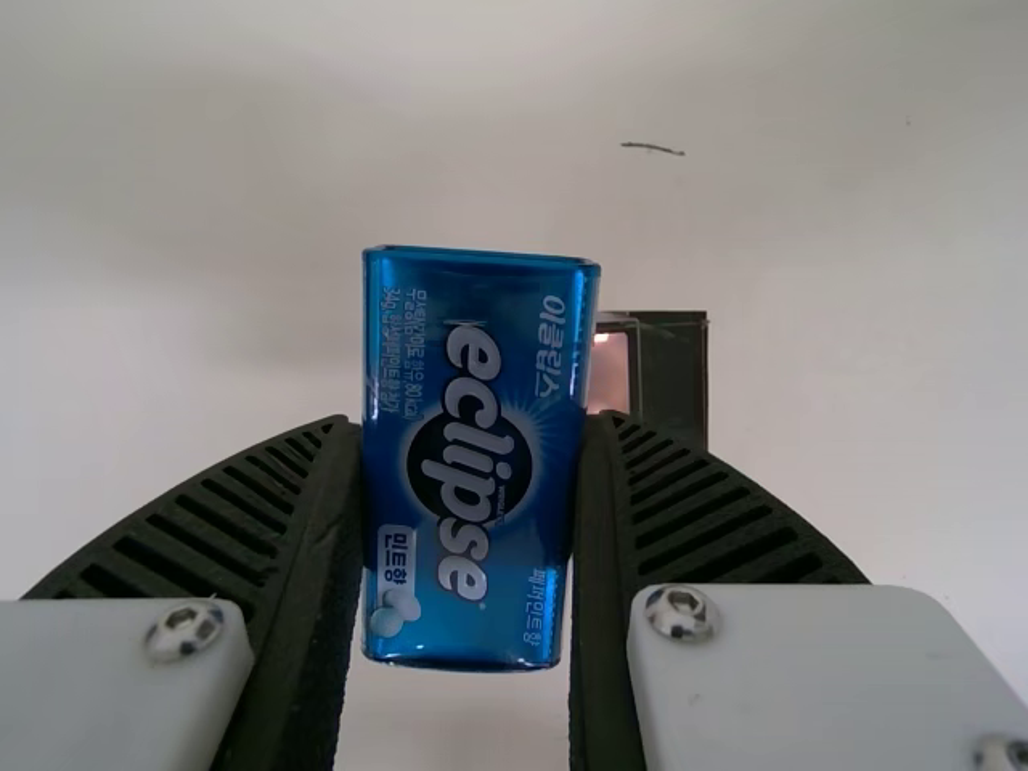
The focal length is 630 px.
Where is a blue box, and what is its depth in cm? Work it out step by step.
Position in the image: (476, 336)
Opposite edges: (455, 668), (483, 252)
Size in pixels = √((483 - 455)² + (668 - 252)²) = 417 px
Physical size ≈ 7.6 cm
Depth = focal length · physical size / size in pixels = 630 · 7.6 / 417 = 11.5 cm
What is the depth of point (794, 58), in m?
0.219
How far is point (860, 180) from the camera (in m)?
0.227
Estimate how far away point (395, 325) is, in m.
0.105
